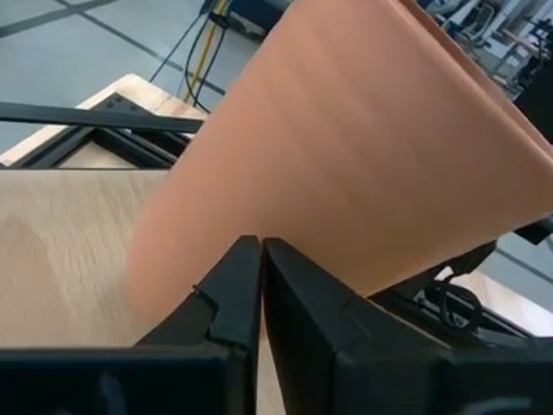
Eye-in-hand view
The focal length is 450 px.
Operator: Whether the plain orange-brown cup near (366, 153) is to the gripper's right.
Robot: Yep
